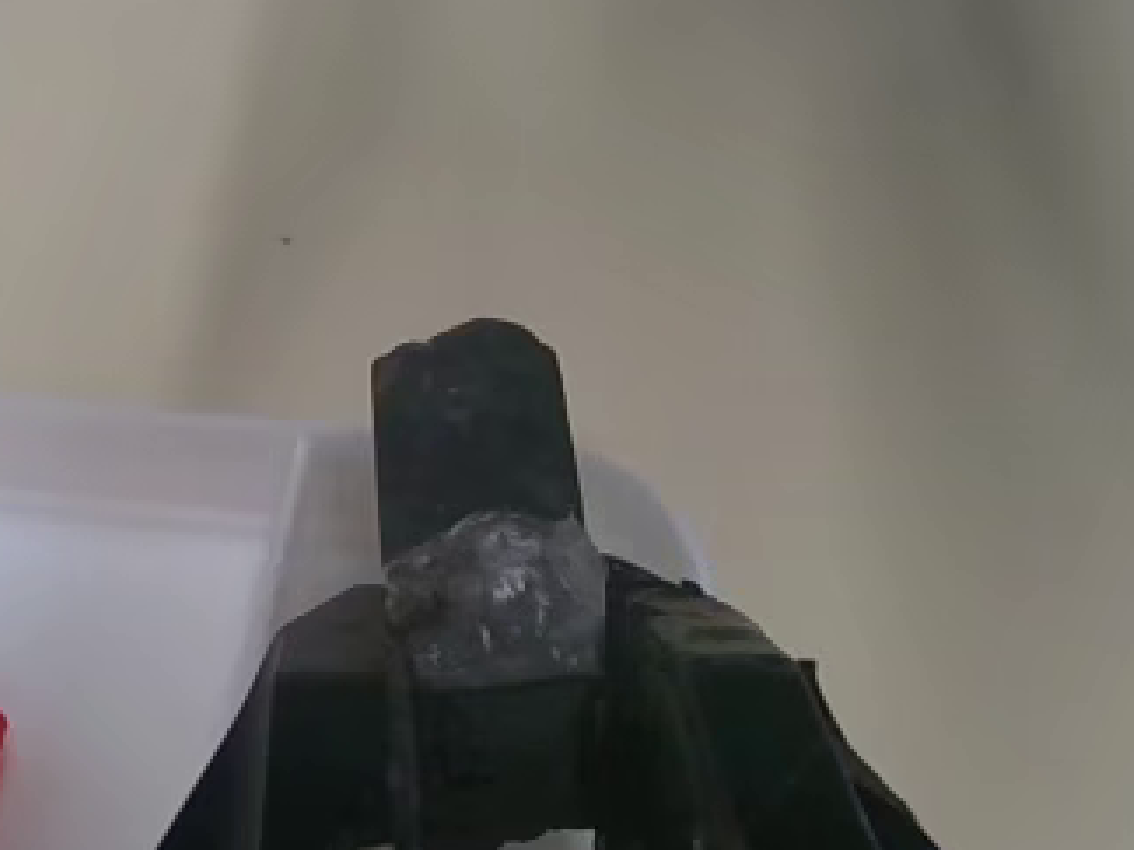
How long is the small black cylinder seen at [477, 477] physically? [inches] around 1.6 inches
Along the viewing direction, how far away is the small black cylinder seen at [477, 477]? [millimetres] around 98 millimetres
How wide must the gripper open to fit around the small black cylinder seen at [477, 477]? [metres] around 0.014 metres
